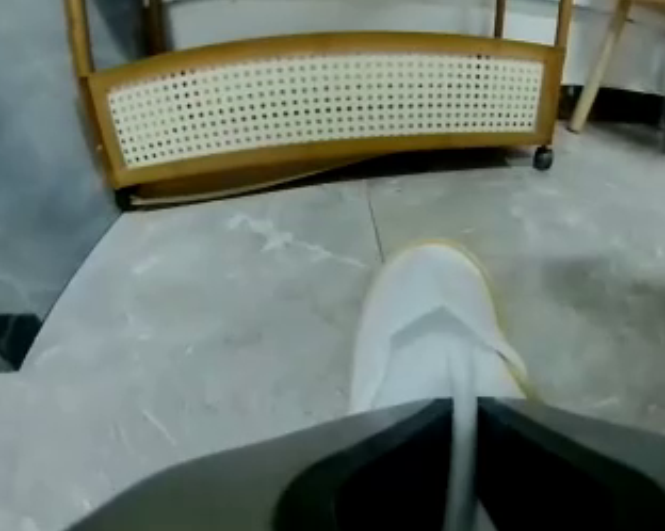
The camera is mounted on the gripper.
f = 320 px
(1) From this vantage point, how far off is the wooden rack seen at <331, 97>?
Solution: approximately 14.7 inches
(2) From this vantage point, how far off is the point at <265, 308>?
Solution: approximately 11.6 inches
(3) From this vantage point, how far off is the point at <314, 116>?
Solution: approximately 15.3 inches
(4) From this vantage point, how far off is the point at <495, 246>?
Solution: approximately 11.9 inches
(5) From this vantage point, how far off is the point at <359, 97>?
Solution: approximately 14.8 inches
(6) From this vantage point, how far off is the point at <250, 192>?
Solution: approximately 18.5 inches
